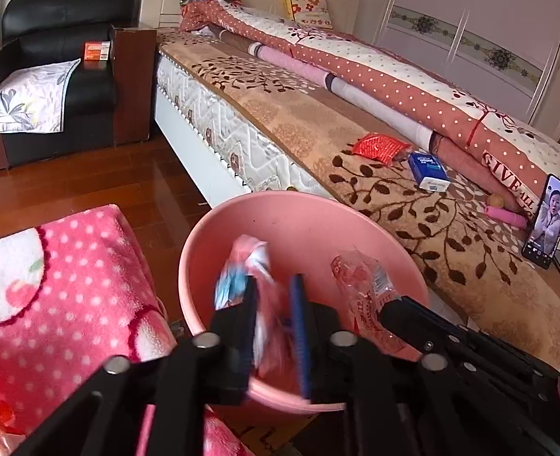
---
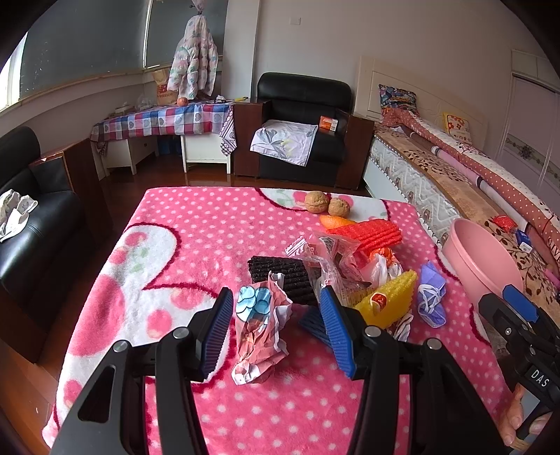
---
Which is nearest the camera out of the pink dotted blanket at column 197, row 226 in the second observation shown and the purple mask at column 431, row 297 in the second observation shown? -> The purple mask.
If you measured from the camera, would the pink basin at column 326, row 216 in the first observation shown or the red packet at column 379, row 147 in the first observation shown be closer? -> The pink basin.
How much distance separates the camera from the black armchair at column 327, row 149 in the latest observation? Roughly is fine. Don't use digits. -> One thousand two hundred ninety-one millimetres.
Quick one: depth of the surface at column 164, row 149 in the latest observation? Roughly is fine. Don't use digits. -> One thousand seven hundred ninety-eight millimetres.
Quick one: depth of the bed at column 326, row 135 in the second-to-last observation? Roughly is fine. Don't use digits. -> Five hundred thirteen millimetres.
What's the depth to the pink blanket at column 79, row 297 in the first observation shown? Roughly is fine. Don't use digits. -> One hundred ninety-four millimetres.
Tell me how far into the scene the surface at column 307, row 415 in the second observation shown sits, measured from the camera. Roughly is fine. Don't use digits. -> One hundred thirty millimetres.
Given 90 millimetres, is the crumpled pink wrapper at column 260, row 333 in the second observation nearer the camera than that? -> No.
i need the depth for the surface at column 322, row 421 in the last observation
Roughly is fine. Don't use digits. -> One hundred twenty-five millimetres.
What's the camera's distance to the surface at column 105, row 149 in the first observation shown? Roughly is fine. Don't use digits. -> One thousand one hundred fifty-five millimetres.
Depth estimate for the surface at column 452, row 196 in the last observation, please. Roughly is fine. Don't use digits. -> Five hundred seventy millimetres.
